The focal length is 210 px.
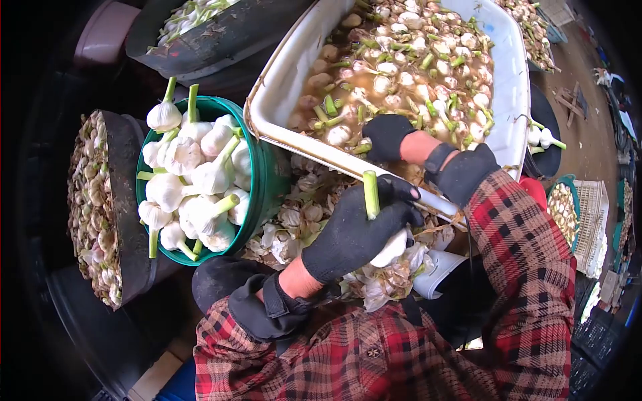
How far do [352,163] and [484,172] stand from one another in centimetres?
17.5

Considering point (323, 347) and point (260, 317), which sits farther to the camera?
point (323, 347)

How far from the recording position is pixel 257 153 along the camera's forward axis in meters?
0.29

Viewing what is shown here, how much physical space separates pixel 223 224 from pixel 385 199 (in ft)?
0.80

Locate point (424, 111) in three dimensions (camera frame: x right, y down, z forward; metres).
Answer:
(0.196, -0.211, 0.388)

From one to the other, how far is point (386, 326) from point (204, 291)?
0.25m

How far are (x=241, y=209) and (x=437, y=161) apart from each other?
287 millimetres

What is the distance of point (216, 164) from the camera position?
0.25 m

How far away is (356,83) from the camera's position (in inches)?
15.63

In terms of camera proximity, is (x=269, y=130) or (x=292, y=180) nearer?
(x=269, y=130)

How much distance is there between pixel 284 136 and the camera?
278mm

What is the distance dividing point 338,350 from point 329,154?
0.862 feet

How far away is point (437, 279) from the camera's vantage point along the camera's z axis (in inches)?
16.11

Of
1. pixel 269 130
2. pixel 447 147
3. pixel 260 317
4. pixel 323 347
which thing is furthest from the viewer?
pixel 269 130

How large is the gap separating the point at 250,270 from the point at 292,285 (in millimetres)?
126

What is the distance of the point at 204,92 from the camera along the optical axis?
1.551 feet

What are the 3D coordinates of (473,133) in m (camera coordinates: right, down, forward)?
(0.337, -0.179, 0.394)

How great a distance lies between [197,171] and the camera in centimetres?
23.9

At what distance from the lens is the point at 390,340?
205 millimetres

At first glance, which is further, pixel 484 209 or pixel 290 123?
pixel 290 123

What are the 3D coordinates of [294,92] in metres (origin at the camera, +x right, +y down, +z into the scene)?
(-0.082, -0.230, 0.363)

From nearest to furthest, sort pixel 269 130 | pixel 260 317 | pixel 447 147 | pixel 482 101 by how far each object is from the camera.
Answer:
pixel 260 317 < pixel 447 147 < pixel 269 130 < pixel 482 101

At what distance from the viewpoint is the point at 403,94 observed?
0.39 meters
